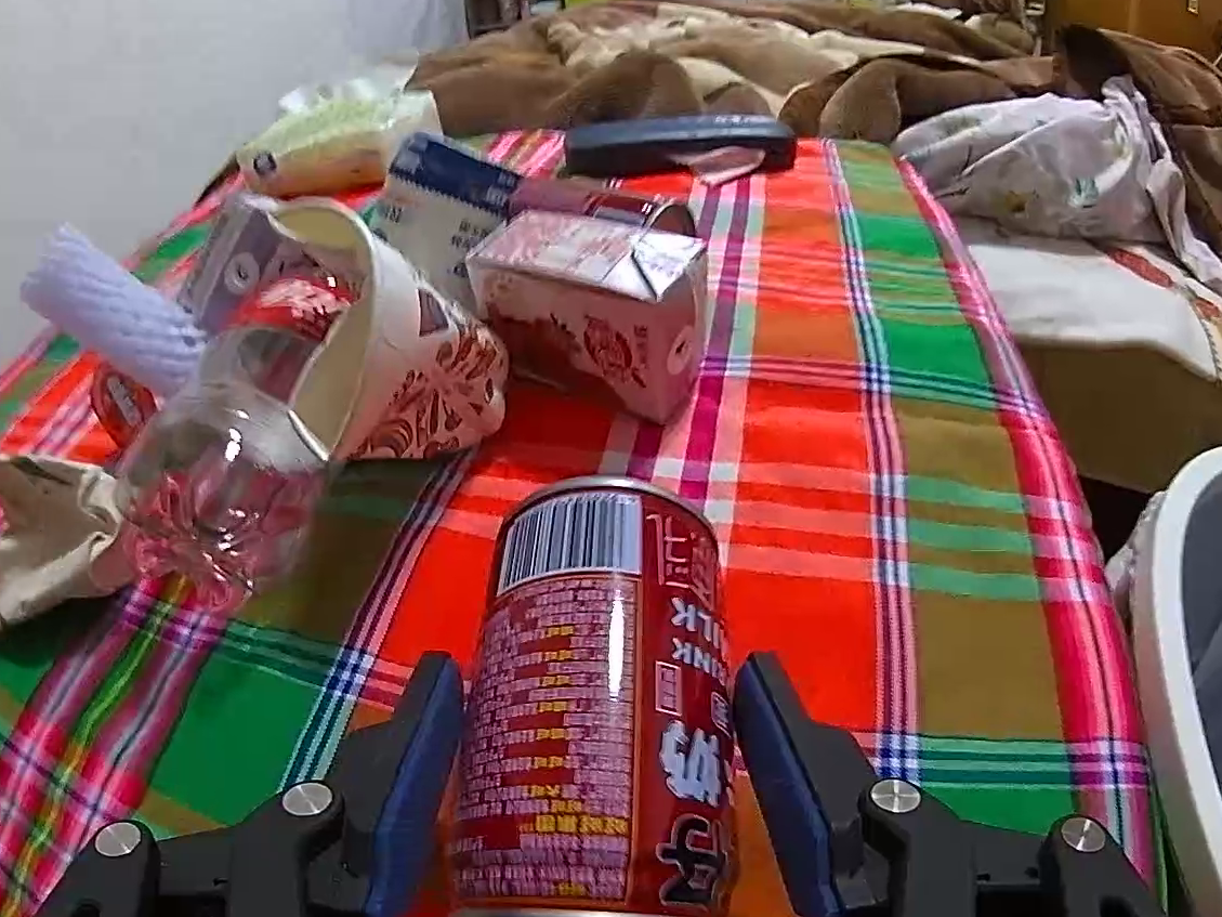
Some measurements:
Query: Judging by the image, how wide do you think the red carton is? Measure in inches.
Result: 3.1 in.
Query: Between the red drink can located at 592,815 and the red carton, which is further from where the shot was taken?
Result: The red carton.
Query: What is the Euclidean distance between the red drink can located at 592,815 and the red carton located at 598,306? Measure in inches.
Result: 5.8 in.
